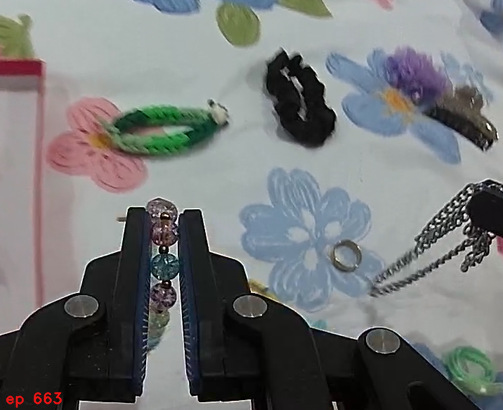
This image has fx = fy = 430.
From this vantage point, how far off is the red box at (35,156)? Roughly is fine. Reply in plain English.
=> The range from the camera to the red box at (35,156) is 0.26 meters.
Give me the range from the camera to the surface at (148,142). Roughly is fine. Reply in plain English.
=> The z-distance from the camera to the surface at (148,142) is 0.28 meters.
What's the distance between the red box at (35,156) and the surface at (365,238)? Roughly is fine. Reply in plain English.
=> Between the red box at (35,156) and the surface at (365,238), the distance is 0.24 meters.
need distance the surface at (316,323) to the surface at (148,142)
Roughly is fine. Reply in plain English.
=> The distance separating the surface at (316,323) and the surface at (148,142) is roughly 0.16 meters.
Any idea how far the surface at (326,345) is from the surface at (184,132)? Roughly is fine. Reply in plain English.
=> A string stretched from the surface at (326,345) to the surface at (184,132) would measure 0.24 meters.
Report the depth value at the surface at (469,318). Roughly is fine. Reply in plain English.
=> In camera coordinates, the surface at (469,318) has a depth of 0.31 meters.
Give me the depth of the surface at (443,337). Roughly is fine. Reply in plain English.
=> The estimated depth of the surface at (443,337) from the camera is 0.29 meters.
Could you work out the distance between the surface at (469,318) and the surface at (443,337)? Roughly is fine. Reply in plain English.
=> Taking depth into account, the surface at (469,318) and the surface at (443,337) are 0.04 meters apart.
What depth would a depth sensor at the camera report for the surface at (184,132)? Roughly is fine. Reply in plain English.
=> From the lens, the surface at (184,132) is about 0.30 meters away.
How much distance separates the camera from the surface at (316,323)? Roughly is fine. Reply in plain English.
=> From where the picture was taken, the surface at (316,323) is about 0.27 meters away.
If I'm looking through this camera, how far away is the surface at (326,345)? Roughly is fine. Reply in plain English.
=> The estimated depth of the surface at (326,345) from the camera is 0.08 meters.
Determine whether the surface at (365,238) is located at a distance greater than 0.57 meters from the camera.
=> No
